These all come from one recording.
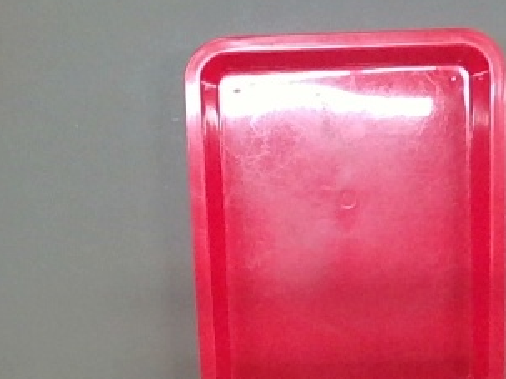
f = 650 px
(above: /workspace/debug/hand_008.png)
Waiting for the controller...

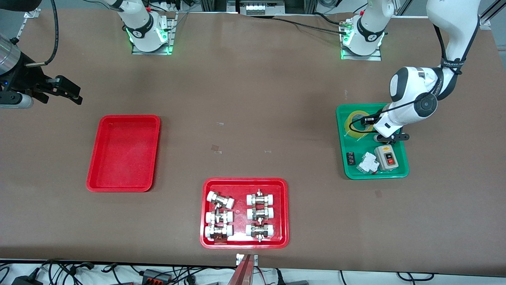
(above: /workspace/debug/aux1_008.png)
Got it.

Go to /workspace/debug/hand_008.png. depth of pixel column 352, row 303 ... 563 mm.
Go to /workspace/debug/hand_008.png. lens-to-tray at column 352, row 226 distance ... 561 mm.
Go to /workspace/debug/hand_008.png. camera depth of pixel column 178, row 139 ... 575 mm.
